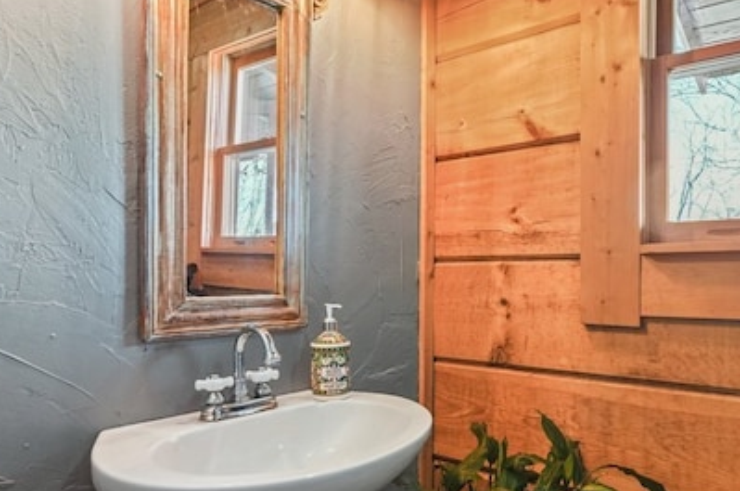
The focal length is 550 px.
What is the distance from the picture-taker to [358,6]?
4.73ft

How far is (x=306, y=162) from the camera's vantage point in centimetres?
129

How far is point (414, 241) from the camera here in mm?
1539

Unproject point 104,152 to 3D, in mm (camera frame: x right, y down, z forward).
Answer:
(-431, -150, 997)

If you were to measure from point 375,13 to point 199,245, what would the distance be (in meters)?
0.79

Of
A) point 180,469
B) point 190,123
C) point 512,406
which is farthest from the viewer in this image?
point 512,406

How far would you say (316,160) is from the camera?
133 cm

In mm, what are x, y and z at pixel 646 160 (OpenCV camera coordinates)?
(635, -196, 1195)

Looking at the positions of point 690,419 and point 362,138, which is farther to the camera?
point 362,138

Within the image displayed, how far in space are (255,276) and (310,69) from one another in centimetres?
50

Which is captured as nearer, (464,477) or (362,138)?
(464,477)

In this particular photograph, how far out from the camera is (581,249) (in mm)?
1246

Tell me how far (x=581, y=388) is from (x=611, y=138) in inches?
23.3

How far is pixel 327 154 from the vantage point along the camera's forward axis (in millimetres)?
1353

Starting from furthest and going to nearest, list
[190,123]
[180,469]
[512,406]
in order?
[512,406]
[190,123]
[180,469]

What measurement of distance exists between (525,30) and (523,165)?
1.14ft

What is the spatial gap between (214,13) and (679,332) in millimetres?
1158

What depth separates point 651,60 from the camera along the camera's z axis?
1.21 m

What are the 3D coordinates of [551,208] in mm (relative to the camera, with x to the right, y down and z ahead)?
(456, -92, 1322)

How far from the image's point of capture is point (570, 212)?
1284mm

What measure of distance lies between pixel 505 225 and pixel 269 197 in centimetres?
60

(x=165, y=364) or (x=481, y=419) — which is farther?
(x=481, y=419)

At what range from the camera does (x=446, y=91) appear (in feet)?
5.16
